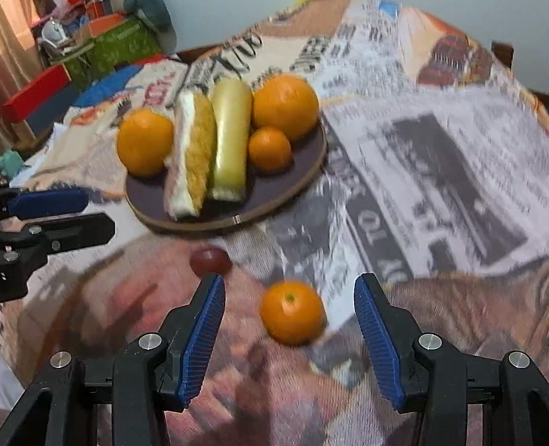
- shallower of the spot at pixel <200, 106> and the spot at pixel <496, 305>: the spot at pixel <496, 305>
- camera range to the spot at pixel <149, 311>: 0.190 m
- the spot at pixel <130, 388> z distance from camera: 0.060 m
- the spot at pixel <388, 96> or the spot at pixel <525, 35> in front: the spot at pixel <388, 96>
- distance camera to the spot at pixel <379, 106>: 0.304 m
